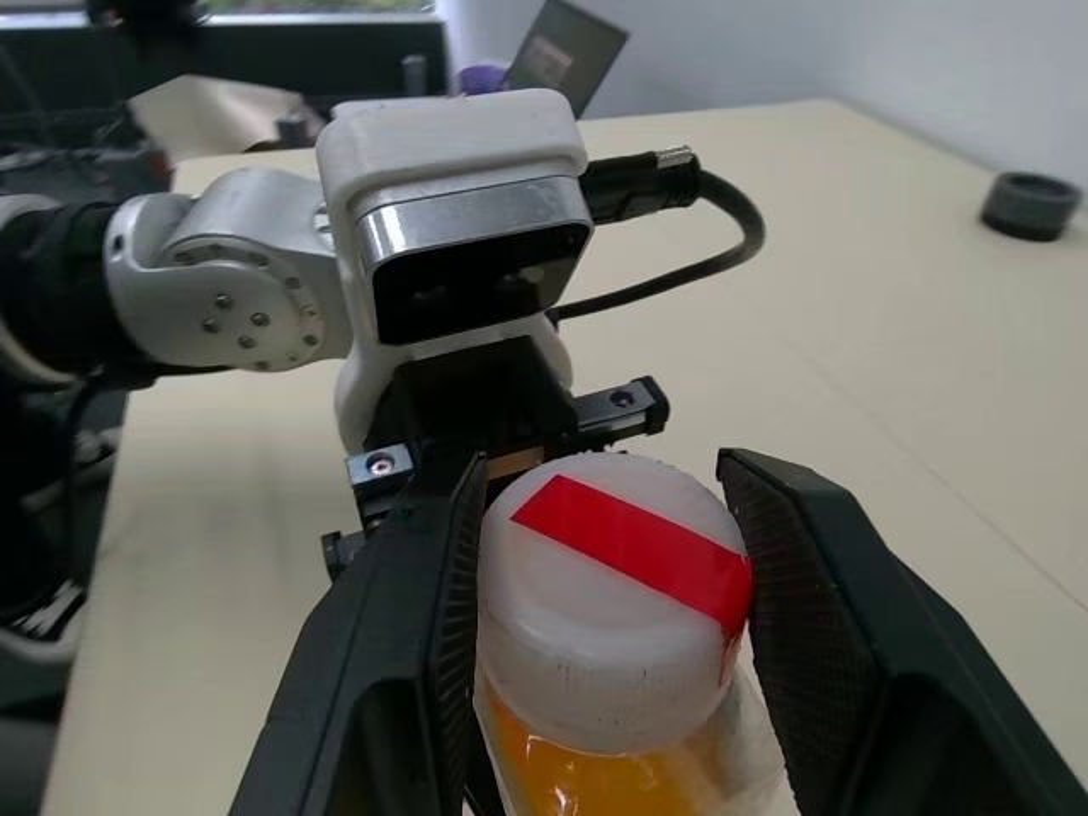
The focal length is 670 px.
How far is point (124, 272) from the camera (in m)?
0.214
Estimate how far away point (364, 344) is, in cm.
15.1
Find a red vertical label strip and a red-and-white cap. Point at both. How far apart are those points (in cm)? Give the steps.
Red vertical label strip: at (670, 560), depth ≈ 8.5 cm
Red-and-white cap: at (617, 570), depth ≈ 8.5 cm
Gap across the image ≈ 0.7 cm
Depth gap = 8.5 − 8.5 = 0.0 cm
Total distance = √(gap across the image² + depth gap²) = √(0.7² + 0.0²) = 0.7 cm
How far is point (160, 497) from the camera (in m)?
0.327
